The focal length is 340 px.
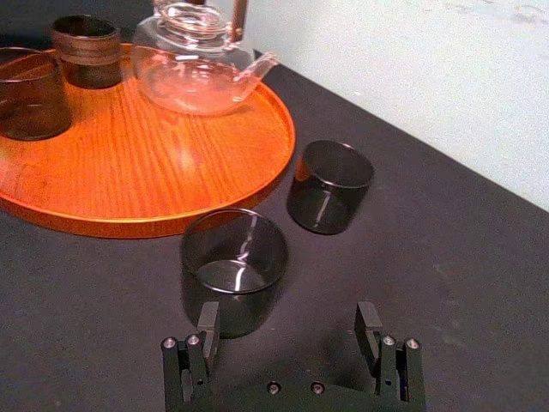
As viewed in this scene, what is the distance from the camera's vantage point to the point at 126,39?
1.692ft

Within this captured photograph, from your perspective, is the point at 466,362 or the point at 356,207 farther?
the point at 356,207

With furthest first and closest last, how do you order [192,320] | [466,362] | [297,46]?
[297,46]
[466,362]
[192,320]

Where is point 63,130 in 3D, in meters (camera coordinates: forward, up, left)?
(0.328, 0.079, 0.208)

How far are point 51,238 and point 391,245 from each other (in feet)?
0.918

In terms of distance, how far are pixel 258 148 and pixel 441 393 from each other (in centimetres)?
27.5

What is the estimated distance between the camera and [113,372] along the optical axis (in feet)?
0.632

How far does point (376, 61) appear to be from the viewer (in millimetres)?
470

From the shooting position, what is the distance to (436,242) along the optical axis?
1.066 feet

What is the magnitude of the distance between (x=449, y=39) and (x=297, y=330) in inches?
15.21

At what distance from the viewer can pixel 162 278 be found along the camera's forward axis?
0.790 feet

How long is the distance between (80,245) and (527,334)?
35.3 cm

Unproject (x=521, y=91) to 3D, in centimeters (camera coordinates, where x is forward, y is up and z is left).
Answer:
(38.1, 13.6, -28.0)

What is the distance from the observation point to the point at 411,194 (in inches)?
14.66

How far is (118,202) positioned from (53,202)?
4.8cm

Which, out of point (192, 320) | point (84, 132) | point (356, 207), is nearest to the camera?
point (192, 320)

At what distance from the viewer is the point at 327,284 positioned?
26.5 centimetres

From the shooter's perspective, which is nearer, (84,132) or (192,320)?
(192,320)

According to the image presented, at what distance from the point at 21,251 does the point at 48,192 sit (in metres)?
0.056

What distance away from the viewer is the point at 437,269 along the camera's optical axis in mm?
299

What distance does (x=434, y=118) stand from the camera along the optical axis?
1.493 ft

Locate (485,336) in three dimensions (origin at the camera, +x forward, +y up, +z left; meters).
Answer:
(0.259, -0.096, -0.161)

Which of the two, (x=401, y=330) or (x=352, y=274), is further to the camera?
(x=352, y=274)
